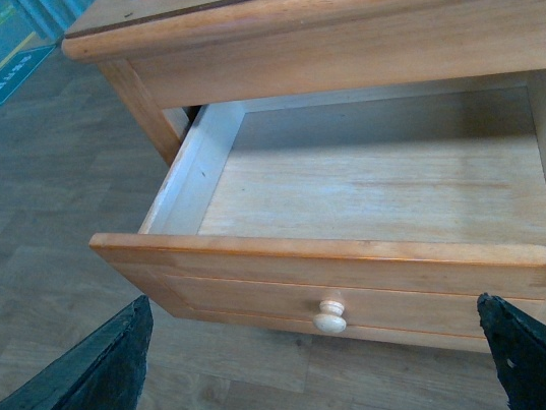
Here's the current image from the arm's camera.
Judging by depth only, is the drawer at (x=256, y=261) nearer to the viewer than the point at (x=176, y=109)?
yes
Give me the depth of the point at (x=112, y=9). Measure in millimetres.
366 millimetres
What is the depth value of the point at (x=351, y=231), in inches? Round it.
15 inches
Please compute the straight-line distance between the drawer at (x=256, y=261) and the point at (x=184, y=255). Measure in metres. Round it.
0.06 metres
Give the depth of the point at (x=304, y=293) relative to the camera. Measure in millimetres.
296 millimetres
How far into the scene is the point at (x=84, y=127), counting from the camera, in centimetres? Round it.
131 centimetres
